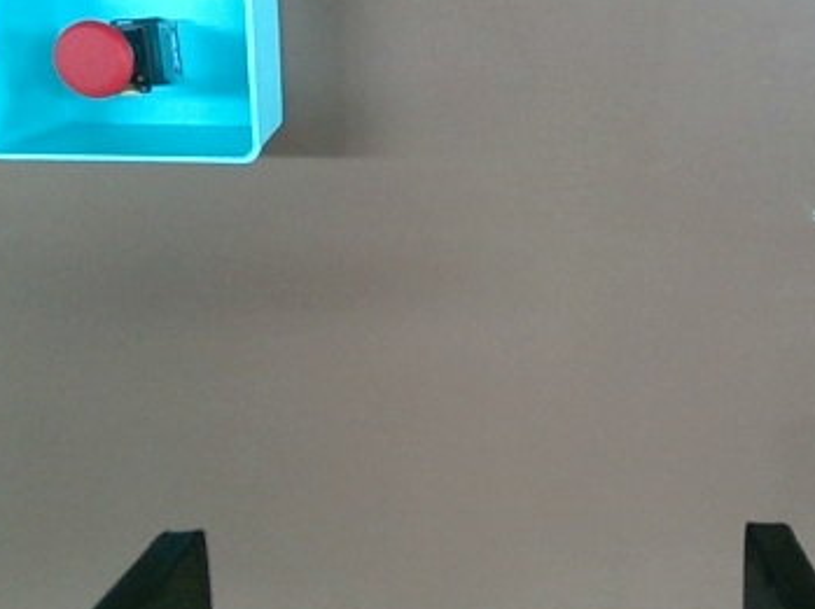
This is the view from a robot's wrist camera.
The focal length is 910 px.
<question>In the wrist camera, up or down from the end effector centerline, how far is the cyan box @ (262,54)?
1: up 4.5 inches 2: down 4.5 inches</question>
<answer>1</answer>
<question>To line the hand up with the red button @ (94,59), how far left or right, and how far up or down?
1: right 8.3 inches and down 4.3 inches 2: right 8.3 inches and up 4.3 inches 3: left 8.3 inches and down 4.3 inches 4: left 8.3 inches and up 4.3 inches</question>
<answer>4</answer>
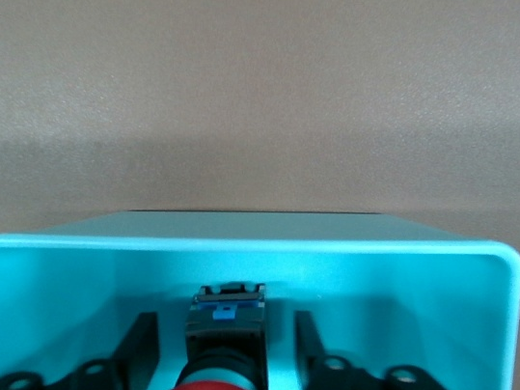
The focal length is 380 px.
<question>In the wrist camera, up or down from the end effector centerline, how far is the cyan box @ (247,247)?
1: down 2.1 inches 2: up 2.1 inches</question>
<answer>2</answer>
